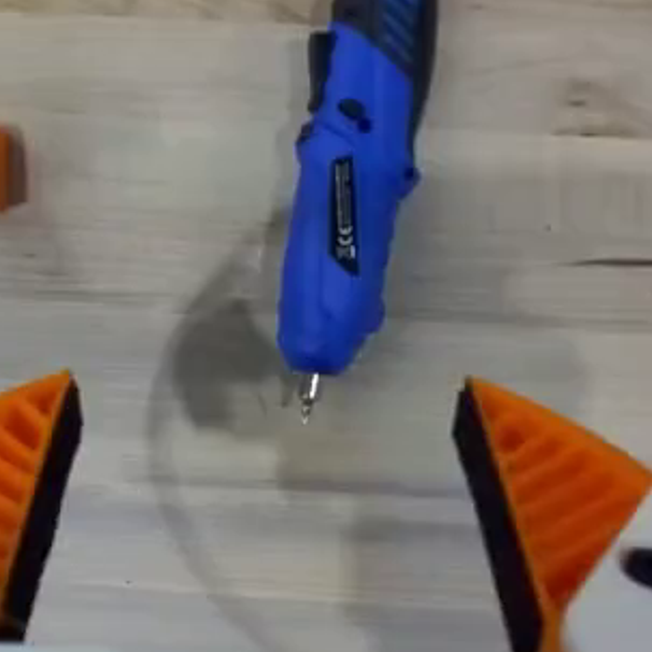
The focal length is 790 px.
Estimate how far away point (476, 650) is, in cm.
40.1
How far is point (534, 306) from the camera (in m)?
0.381
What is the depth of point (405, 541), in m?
0.397
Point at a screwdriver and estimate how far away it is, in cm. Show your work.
Location: (373, 52)
Opposite edges: (297, 192), (398, 204)
Size in pixels = sqrt((398 - 297)^2 + (204 - 192)^2) = 102 px
Real size: about 4.5 cm
Distance from the camera = focal length * real size / size in pixels = 790 * 4.5 / 102 = 34.9 cm
